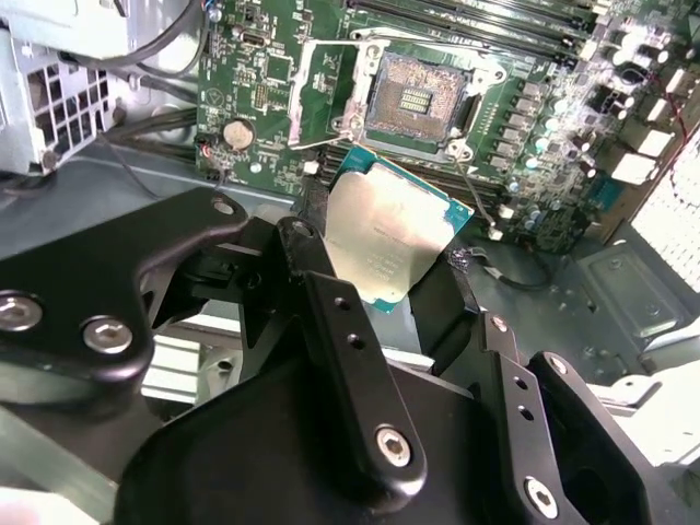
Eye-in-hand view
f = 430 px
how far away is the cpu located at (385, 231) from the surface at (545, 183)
about 22.8 centimeters
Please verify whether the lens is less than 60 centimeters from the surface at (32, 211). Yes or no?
yes
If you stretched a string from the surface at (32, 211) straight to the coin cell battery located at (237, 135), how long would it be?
about 13.3 centimeters
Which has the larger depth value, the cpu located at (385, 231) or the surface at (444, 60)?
the surface at (444, 60)
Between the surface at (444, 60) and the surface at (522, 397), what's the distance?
about 24.1 centimeters
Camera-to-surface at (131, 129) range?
about 31.0 centimeters
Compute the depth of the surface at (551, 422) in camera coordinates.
about 10.5 centimeters
